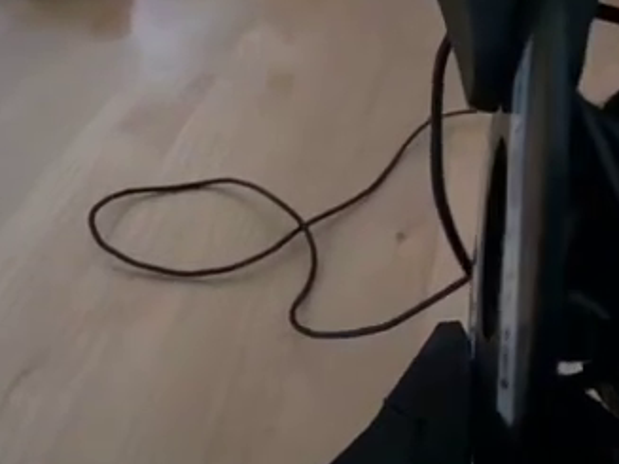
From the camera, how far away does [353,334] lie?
223 mm

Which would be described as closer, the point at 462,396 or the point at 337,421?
the point at 462,396

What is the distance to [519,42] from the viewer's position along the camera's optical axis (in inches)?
2.76

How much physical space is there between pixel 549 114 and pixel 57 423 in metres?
0.191

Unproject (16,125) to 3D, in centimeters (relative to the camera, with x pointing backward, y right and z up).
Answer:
(-31.4, -13.4, 4.9)

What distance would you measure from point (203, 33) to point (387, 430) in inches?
13.49

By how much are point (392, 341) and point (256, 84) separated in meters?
0.176

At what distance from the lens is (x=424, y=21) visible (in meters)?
0.385

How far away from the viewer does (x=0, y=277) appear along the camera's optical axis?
24.9 cm

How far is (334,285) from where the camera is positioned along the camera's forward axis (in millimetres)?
239

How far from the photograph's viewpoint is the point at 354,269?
0.245 meters

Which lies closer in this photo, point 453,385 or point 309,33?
point 453,385

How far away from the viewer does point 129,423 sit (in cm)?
20.4

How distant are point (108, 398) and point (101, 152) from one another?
0.425 feet

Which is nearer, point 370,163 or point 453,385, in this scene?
point 453,385

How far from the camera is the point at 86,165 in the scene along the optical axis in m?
0.293

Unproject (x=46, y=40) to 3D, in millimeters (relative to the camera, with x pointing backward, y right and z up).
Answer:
(-367, -141, 104)

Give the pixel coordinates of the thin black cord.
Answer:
(218, 243)
